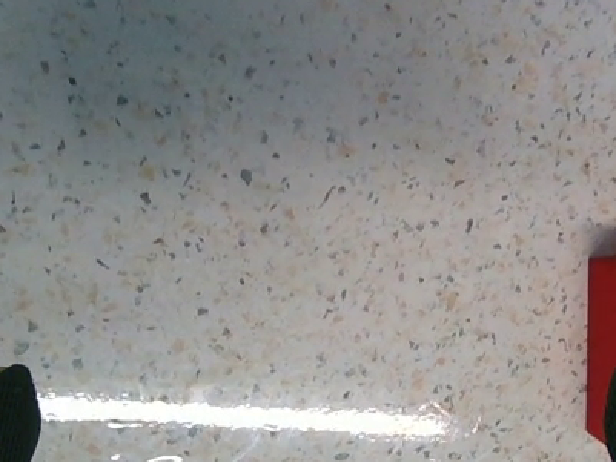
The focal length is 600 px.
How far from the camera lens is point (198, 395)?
175mm

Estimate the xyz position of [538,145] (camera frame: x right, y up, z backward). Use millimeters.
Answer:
(75, 28, -191)

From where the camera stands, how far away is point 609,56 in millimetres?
193

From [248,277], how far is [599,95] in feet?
0.43

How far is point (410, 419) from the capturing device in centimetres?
19.6

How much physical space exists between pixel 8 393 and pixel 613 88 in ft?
0.64

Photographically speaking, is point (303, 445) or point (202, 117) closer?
point (202, 117)

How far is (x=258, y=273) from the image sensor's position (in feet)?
0.57

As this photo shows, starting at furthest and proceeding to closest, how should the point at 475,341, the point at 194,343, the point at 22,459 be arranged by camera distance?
the point at 475,341
the point at 194,343
the point at 22,459

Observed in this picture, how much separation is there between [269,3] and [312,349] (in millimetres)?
101

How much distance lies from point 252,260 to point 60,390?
62 mm

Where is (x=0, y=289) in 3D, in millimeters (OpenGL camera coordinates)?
(-79, -15, -155)

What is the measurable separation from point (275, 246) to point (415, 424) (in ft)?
0.25

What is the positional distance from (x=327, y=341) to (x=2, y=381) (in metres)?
0.11

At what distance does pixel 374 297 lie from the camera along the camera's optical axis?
185 mm

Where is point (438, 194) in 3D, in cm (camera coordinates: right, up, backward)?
(4.0, 1.2, -18.5)

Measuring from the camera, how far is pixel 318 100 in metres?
0.17

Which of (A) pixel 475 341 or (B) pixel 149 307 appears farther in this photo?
(A) pixel 475 341

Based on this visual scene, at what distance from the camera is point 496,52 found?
182mm

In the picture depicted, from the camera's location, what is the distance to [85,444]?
16.8 centimetres

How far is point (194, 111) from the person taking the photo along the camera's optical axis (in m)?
0.16

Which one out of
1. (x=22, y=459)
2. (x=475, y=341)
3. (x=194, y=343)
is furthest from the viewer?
(x=475, y=341)

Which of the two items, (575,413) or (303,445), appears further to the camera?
(575,413)
